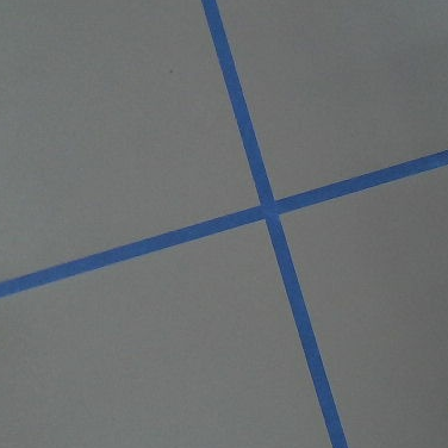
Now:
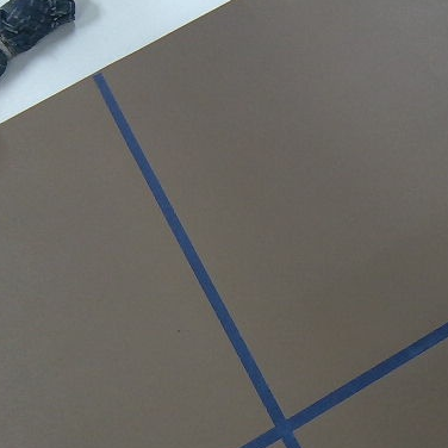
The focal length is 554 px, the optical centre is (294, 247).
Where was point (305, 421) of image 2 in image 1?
[295, 207]
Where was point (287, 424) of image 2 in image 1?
[275, 206]
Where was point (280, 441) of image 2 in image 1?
[263, 221]
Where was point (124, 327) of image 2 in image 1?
[109, 53]
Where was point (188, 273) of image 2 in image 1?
[197, 8]
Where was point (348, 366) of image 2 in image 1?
[358, 160]
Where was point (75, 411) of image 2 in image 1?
[37, 135]
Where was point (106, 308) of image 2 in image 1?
[91, 25]
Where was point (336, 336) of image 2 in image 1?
[353, 124]
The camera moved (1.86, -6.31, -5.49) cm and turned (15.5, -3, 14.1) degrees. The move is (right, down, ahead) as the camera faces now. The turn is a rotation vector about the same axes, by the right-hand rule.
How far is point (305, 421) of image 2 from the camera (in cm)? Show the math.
Same point in image 1: (295, 207)
Lens distortion: small
Without the rotation = (295, 207) rotated by (-15.5, 3, -14.1) degrees = (333, 354)
Parallax in y = 354 − 421 = -67 px
Pixels from centre = 354 − 247 = 107 px
Depth = (focal length × move down − pixels from centre × move ahead) / parallax = (554 × (-6.31) − 107 × (-5.49)) / (-67) = (-3495.74 − (-587.43)) / (-67) = -2908.31 / (-67) = 43.4 cm
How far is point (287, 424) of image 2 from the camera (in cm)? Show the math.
Same point in image 1: (275, 206)
Lens distortion: small
Without the rotation = (275, 206) rotated by (-15.5, 3, -14.1) degrees = (313, 358)
Parallax in y = 358 − 424 = -66 px
Pixels from centre = 358 − 247 = 111 px
Depth = (focal length × move down − pixels from centre × move ahead) / parallax = (554 × (-6.31) − 111 × (-5.49)) / (-66) = (-3495.74 − (-609.39)) / (-66) = -2886.35 / (-66) = 43.7 cm
